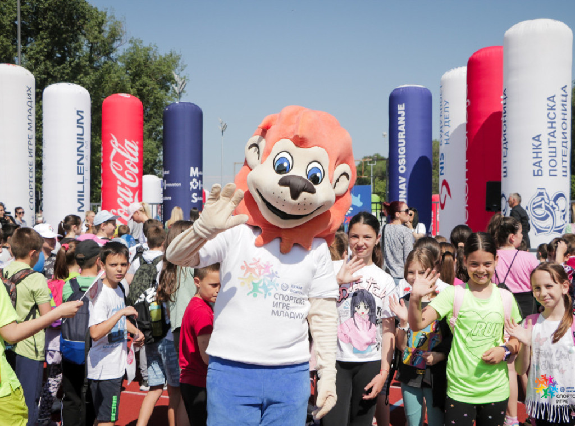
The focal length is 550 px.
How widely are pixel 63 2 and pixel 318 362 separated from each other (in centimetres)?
2681

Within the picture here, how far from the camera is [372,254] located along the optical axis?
4500 mm

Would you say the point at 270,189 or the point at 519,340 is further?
the point at 519,340

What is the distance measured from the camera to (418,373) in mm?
3746

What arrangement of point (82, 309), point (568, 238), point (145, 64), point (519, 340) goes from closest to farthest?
point (519, 340) → point (82, 309) → point (568, 238) → point (145, 64)

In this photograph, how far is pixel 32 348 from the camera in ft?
12.7

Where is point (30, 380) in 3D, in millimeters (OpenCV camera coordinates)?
(-1820, 1185, 3857)

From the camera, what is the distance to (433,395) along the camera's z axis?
3.67m

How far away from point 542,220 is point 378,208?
14.5 meters

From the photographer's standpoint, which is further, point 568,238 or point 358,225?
point 568,238

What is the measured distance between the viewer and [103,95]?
29.1m

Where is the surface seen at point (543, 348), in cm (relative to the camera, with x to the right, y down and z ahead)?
(167, 88, 357)

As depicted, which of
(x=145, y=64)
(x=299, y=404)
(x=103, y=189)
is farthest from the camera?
(x=145, y=64)

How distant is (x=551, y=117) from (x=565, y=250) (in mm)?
4626

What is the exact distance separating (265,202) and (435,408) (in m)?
1.99

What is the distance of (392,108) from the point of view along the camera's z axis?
14.0 m

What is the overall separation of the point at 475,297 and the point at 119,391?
2582 millimetres

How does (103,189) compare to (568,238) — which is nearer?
(568,238)

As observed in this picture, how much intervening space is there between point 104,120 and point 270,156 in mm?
12449

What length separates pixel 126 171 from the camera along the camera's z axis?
13.8 metres

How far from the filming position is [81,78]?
25.7 metres

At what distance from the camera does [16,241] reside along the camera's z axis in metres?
3.93

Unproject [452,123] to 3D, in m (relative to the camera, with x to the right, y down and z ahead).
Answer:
(4.31, -2.33, 14.28)
